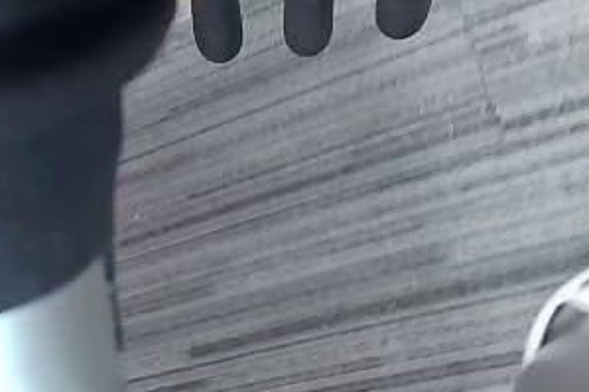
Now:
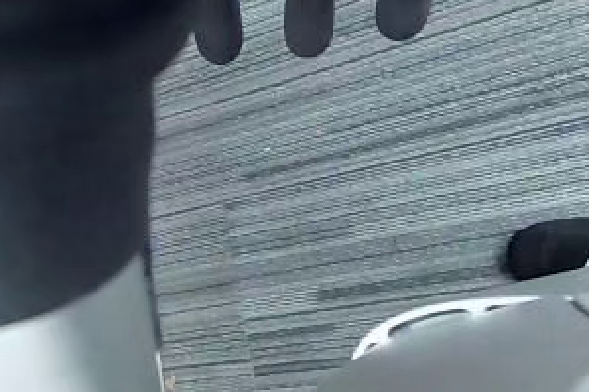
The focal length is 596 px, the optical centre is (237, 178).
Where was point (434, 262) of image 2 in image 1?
[286, 314]
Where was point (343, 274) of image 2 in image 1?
[210, 331]
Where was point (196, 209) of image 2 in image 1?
hidden
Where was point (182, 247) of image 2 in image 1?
hidden
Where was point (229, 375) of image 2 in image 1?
out of view
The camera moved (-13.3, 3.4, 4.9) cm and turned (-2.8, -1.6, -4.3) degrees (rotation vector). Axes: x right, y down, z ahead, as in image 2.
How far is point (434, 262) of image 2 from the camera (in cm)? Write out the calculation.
Same point in image 1: (286, 314)
Lens distortion: small
Corrected for the turn = (286, 314) rotated by (2.8, 1.6, 4.3) degrees = (293, 288)
Parallax in x = 293 − 434 = -141 px
Pixels from centre = 293 − 237 = 56 px
Depth = (focal length × move right − pixels from centre × move ahead) / parallax = (596 × (-13.3) − 56 × 4.9) / (-141) = (-7926.8 − 274.4) / (-141) = -8201.2 / (-141) = 58.2 cm
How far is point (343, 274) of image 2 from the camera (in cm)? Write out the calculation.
Same point in image 1: (210, 331)
Lens distortion: small
Corrected for the turn = (210, 331) rotated by (2.8, 1.6, 4.3) degrees = (217, 298)
Parallax in x = 217 − 343 = -126 px
Pixels from centre = 217 − 237 = -20 px
Depth = (focal length × move right − pixels from centre × move ahead) / parallax = (596 × (-13.3) − (-20) × 4.9) / (-126) = (-7926.8 − (-98)) / (-126) = -7828.8 / (-126) = 62.1 cm
